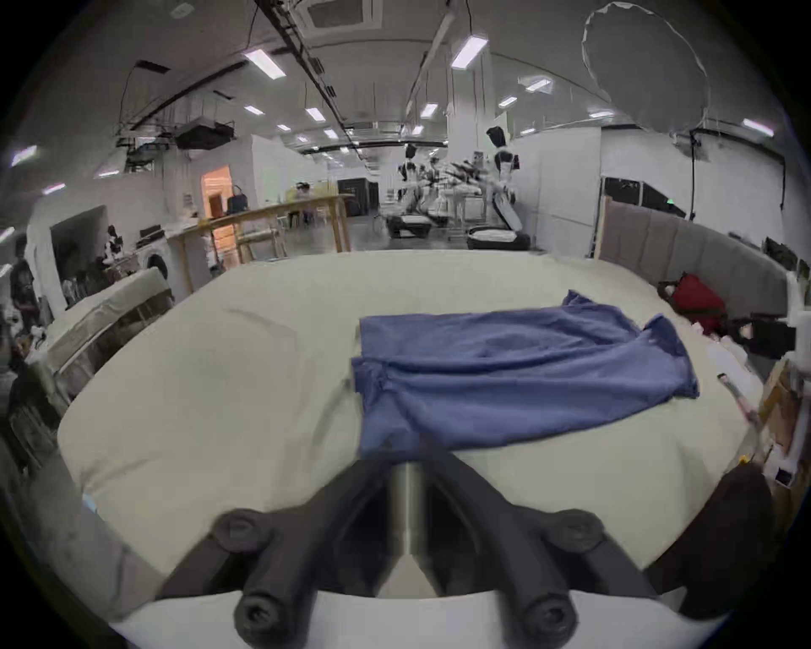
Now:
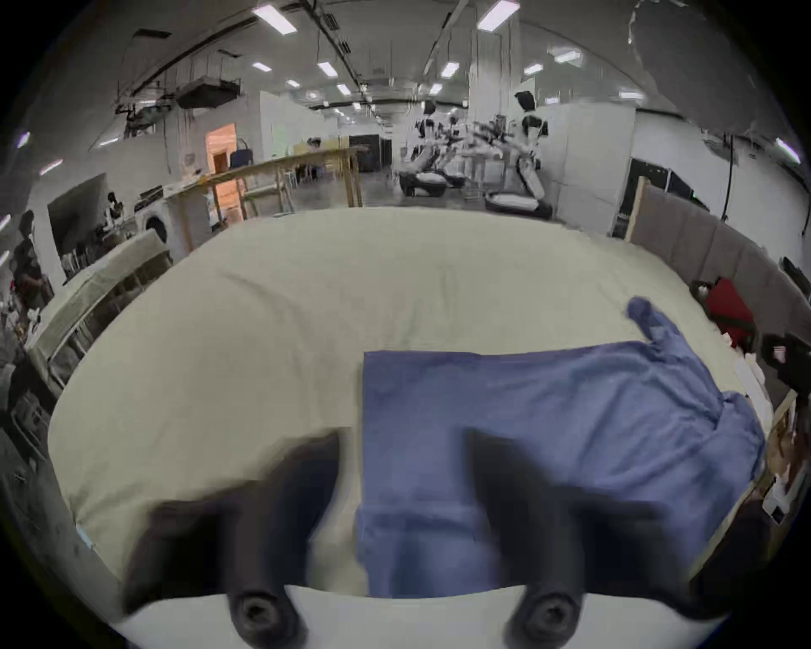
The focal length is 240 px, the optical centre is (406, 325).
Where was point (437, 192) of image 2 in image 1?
[422, 232]
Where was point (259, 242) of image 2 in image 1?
[258, 283]
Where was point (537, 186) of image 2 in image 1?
[514, 218]
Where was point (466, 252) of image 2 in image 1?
[427, 285]
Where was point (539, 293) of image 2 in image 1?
[483, 311]
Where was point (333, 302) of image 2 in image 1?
[317, 326]
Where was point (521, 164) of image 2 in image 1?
[497, 199]
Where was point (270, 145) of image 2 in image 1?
[263, 189]
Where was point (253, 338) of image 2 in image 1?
[256, 352]
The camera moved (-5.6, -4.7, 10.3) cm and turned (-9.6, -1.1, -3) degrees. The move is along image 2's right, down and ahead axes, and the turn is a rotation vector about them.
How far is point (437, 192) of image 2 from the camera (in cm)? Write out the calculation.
Same point in image 1: (422, 232)
Lens distortion: too large to triangulate
Estimated depth ~ 322.8 cm
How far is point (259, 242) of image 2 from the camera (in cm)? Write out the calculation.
Same point in image 1: (258, 283)
Lens distortion: too large to triangulate
Estimated depth ~ 60.5 cm
